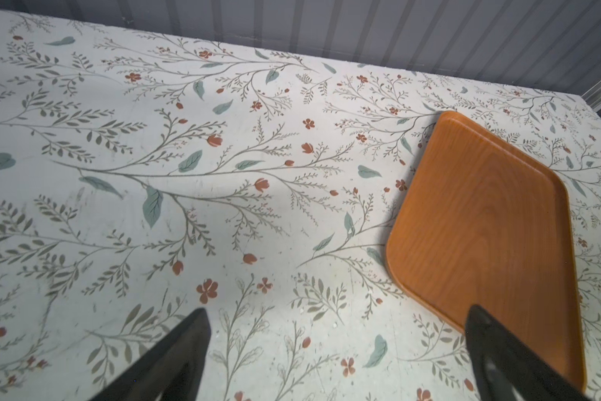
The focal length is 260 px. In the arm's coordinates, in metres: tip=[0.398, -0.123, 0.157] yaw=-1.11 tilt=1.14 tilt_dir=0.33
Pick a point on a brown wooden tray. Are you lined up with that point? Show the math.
Brown wooden tray: at (485, 222)
Going straight down, the gripper lands at: (287, 353)
Offset right in the image ~ 0.235 m
Offset up in the image ~ 0.134 m
Image right, in the arm's axes = (cos(yaw), sin(yaw)) = (cos(-1.11), sin(-1.11)) = (0.445, -0.896)
Image up, in the arm's axes = (-sin(yaw), cos(yaw)) = (0.896, 0.445)
Move = offset right * image right + offset up * image up = 0.235 * (0.445, -0.896) + 0.134 * (0.896, 0.445) = (0.225, -0.151) m
New position = tip + move = (0.398, -0.123) + (0.225, -0.151) = (0.623, -0.274) m
Length of the move = sqrt(0.225**2 + (-0.151)**2) = 0.271 m
Lined up (within 0.02 m)? 0.271 >= 0.02, so no
